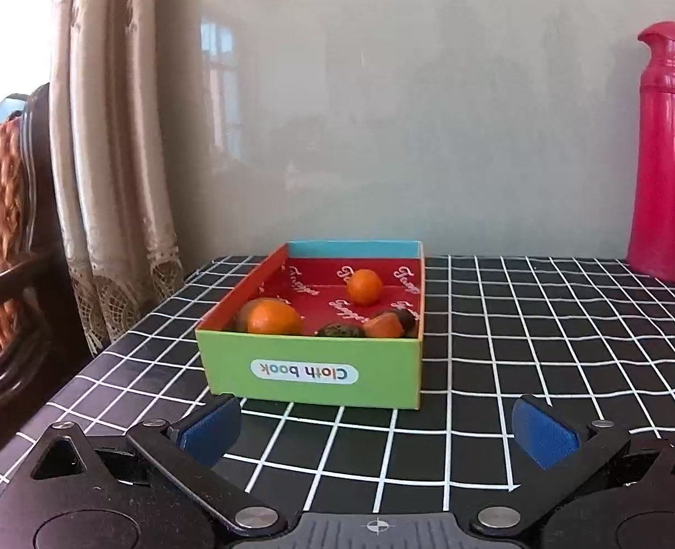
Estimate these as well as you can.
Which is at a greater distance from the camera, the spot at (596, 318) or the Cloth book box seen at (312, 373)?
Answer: spot at (596, 318)
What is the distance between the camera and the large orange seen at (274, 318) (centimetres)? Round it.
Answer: 31
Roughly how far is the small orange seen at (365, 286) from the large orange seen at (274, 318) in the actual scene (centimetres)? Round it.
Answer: 16
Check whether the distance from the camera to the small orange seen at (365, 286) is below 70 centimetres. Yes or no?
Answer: yes
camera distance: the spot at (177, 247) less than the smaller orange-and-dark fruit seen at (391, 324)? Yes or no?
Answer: no
